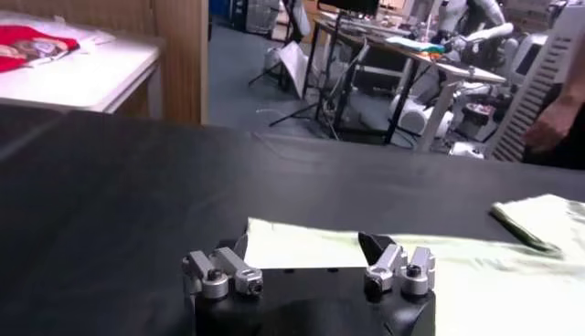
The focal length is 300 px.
**Question:** Estimate the distance that separates point (228, 47) and point (303, 235). Give it in centimetres.
**Answer:** 470.2 cm

**Question:** Estimate the distance that separates point (416, 152) and point (518, 183). Give it in centimetres.
**Answer:** 17.5 cm

**Question:** Estimate the distance that separates point (298, 257) and point (442, 215). Give it in centimetres.
**Answer:** 21.6 cm

